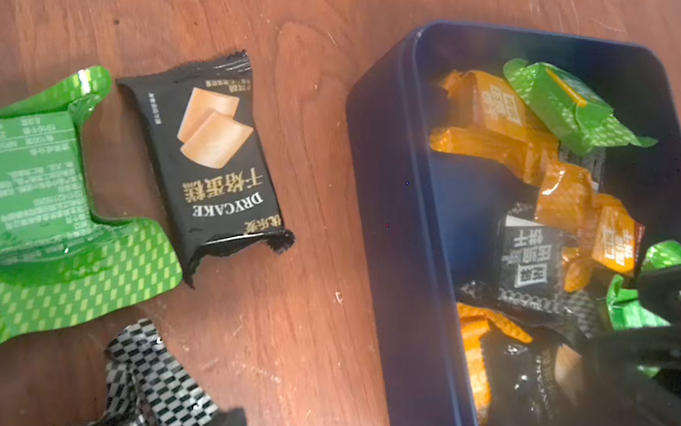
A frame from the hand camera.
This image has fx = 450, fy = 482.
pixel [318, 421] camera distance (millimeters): 200
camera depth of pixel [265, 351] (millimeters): 195
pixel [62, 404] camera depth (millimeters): 167
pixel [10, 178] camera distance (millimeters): 152
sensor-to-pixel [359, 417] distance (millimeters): 207
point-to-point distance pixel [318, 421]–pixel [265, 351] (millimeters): 37
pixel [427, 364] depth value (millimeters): 181
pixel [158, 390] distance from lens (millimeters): 174
